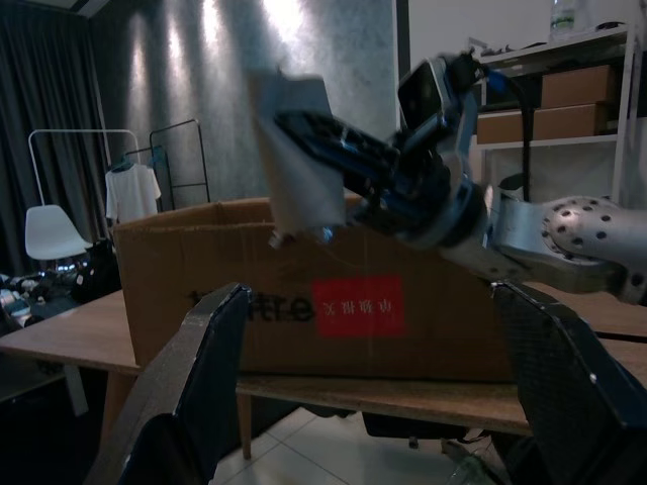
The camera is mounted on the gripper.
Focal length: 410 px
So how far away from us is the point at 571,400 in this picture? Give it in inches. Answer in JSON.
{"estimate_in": 2.9}
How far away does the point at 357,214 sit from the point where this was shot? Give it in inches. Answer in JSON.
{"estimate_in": 10.7}
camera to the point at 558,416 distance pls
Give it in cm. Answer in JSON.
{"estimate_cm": 7.8}
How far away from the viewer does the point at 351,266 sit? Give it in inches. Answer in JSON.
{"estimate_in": 18.7}
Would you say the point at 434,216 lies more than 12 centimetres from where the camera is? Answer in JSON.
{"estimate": true}
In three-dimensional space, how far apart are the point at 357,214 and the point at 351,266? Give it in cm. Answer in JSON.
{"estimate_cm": 20.6}
